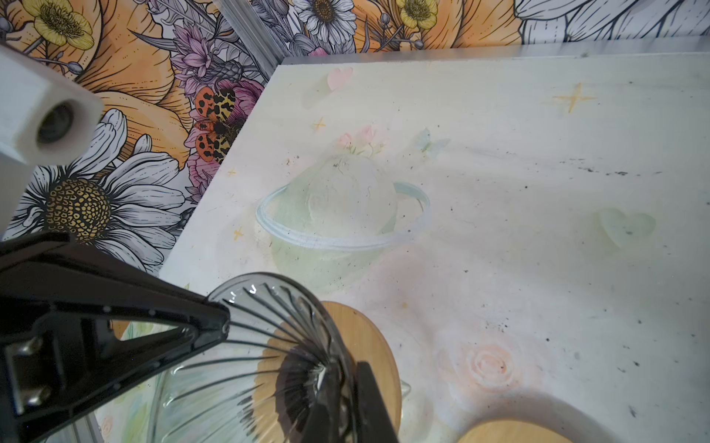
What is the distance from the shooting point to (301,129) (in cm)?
43.6

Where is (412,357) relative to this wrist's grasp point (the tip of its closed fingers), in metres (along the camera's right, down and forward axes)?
(0.065, 0.063, 0.151)

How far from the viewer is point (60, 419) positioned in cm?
9.8

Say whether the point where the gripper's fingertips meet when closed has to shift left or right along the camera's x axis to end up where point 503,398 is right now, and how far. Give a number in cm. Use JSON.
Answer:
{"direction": "right", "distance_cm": 13.0}

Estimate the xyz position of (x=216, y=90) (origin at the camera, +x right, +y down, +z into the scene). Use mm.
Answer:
(-275, -282, 521)

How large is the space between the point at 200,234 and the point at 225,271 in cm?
11.2

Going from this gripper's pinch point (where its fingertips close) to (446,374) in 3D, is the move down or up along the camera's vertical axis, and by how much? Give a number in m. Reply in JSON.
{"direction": "down", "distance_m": 0.070}

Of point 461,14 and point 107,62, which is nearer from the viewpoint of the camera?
point 461,14

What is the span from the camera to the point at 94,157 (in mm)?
408

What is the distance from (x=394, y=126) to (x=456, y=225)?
0.165 meters

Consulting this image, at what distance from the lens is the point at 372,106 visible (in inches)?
14.98

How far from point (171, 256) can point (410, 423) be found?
0.483 meters

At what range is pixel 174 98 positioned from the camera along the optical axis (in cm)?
47.0

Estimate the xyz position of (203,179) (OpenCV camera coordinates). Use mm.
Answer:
(-321, -114, 553)

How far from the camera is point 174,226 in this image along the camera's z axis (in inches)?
21.04

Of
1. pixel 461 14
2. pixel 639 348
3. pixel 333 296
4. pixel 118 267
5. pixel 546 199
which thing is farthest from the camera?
pixel 461 14

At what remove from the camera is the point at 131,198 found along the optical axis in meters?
0.462

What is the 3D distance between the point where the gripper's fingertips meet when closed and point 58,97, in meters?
0.149

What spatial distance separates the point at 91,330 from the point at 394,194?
11.01 inches

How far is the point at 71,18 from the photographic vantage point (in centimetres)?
35.1

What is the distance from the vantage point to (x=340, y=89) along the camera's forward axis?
1.401ft

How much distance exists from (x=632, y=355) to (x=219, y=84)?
70.0cm

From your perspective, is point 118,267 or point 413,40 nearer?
point 118,267

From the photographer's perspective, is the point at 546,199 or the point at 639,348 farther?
the point at 546,199

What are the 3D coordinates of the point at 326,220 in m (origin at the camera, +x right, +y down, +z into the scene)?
(-0.030, -0.017, 0.346)

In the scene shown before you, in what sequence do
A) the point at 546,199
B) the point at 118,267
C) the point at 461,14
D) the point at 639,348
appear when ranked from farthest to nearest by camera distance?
1. the point at 461,14
2. the point at 546,199
3. the point at 639,348
4. the point at 118,267

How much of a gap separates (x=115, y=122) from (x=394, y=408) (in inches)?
22.27
